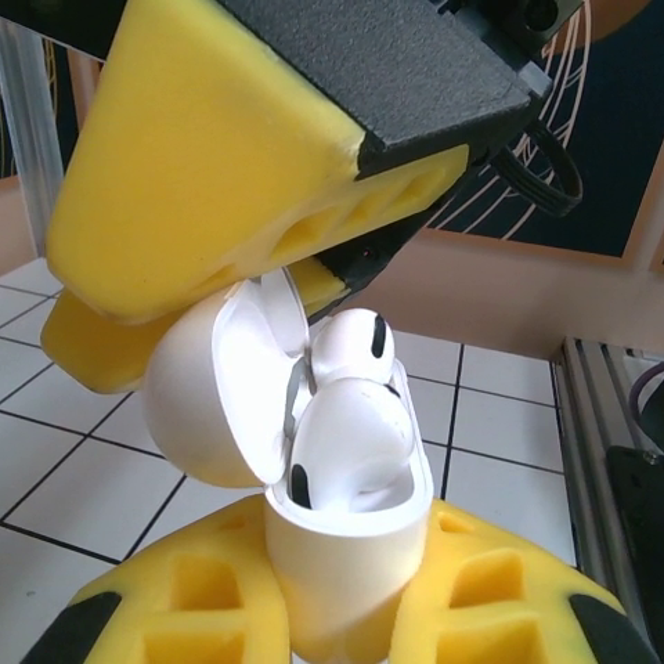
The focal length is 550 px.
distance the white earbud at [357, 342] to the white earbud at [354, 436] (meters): 0.028
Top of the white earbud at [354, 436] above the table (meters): 0.285
